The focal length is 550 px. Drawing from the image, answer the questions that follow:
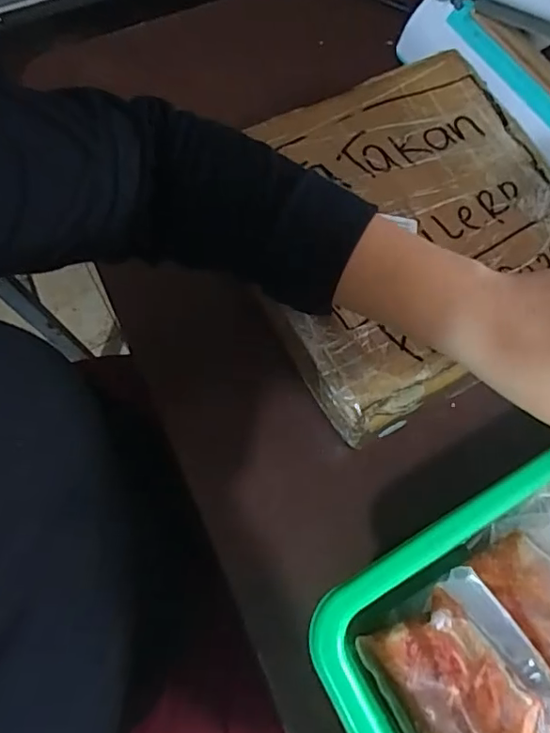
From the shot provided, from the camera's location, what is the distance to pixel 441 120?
17.31 inches

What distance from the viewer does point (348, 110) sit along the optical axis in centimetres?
43.0

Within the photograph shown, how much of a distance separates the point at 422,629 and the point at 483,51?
1.590 feet

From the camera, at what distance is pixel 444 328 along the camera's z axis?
0.278 metres

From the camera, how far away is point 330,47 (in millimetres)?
597

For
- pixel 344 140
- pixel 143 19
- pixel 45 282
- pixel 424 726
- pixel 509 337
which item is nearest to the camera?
pixel 509 337

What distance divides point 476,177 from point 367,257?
206mm

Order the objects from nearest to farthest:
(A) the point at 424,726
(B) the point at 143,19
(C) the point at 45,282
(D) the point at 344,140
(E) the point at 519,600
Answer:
(A) the point at 424,726
(E) the point at 519,600
(C) the point at 45,282
(D) the point at 344,140
(B) the point at 143,19

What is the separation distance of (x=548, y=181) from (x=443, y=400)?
0.654 ft

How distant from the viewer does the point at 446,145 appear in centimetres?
43.3

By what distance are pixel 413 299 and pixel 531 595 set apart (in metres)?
0.202

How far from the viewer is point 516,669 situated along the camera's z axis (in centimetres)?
30.9

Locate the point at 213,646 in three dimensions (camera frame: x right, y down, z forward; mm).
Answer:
(-44, 215, 449)

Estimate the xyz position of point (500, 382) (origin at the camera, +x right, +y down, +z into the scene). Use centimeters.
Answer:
(12.2, 0.7, 28.4)

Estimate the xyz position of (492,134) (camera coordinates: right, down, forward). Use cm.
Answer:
(18.6, -19.8, 43.5)

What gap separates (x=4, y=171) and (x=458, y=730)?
0.358 metres

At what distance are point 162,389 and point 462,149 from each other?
0.316 m

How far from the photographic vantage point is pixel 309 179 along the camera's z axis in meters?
0.315

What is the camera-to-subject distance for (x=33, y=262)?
31.7 cm

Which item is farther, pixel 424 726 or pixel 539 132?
pixel 539 132

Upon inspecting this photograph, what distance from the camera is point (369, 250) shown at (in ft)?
0.931

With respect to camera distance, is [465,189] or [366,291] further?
[465,189]

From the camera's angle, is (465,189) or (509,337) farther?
(465,189)
